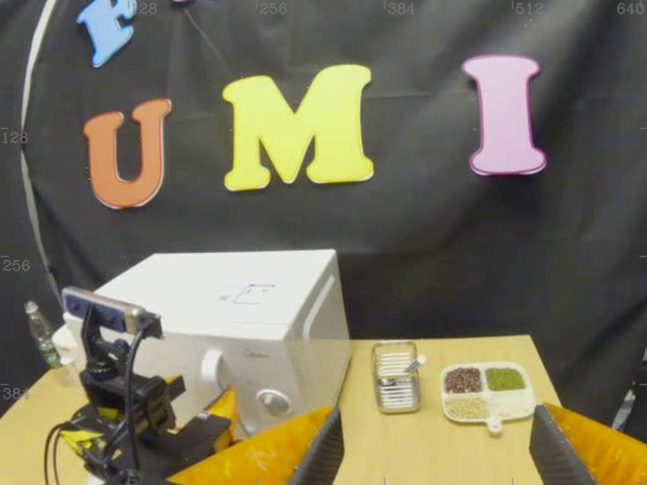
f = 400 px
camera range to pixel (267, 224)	93.7 centimetres
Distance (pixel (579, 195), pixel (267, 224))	72.6 centimetres
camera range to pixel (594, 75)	61.0 centimetres
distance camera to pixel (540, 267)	75.8 centimetres
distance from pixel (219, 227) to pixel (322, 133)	36.7 centimetres
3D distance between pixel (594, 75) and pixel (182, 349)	96.2 centimetres
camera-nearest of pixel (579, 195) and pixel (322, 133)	pixel (579, 195)
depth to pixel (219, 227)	96.0 centimetres
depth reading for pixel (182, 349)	47.1 centimetres
